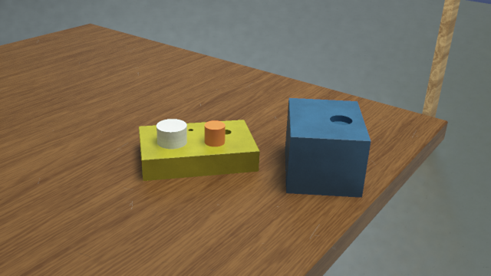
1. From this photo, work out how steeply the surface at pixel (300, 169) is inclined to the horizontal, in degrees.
90
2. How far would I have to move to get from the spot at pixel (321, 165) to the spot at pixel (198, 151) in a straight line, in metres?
0.133
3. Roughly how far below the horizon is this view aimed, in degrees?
27
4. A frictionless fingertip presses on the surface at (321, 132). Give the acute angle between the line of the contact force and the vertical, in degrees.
0
